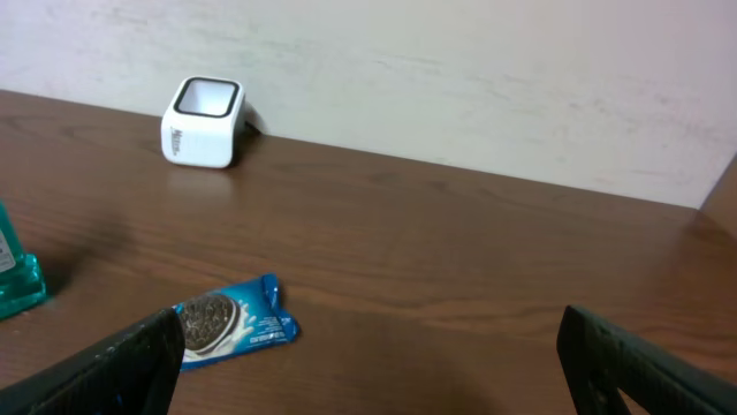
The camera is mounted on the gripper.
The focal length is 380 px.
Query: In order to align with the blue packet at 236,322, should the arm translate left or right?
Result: left
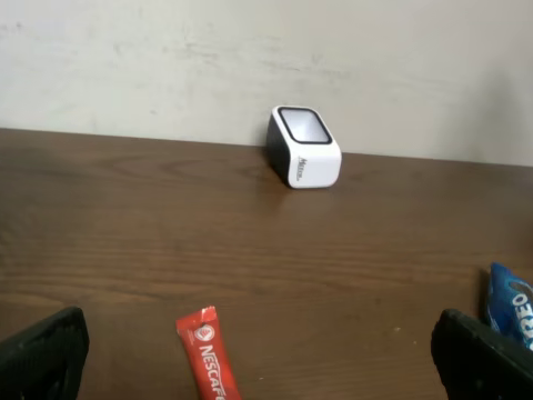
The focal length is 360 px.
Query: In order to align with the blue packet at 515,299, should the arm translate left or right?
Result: right
